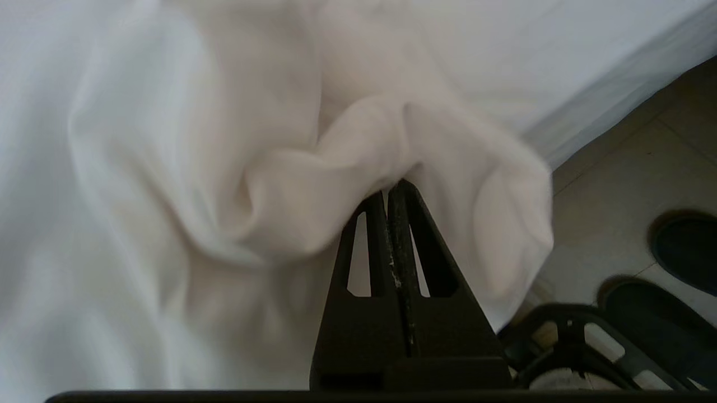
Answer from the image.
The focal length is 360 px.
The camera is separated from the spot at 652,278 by 75.2cm.
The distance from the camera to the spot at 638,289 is 71.9cm.
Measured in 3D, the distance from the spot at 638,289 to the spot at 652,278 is 6.6cm.
